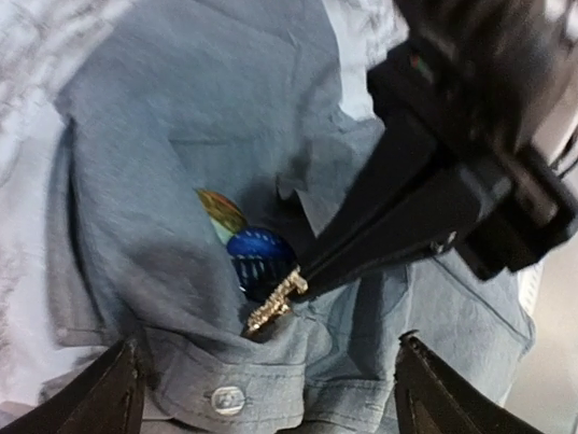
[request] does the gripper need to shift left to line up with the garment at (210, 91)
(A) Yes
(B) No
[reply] A
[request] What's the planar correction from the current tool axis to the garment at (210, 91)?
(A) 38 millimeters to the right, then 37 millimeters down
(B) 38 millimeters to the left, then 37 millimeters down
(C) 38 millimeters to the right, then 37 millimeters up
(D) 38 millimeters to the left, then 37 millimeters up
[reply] D
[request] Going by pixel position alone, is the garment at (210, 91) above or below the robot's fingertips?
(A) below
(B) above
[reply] B
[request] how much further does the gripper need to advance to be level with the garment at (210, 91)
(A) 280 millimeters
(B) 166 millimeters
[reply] B
